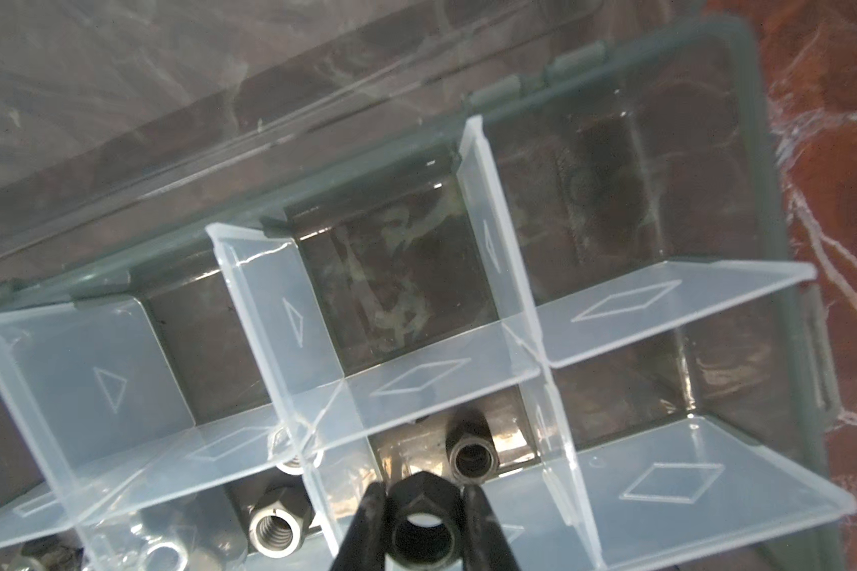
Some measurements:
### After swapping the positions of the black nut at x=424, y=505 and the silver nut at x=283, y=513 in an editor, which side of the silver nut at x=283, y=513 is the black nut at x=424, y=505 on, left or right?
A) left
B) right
A

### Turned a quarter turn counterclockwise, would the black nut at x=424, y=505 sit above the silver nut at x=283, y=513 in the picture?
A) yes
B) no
A

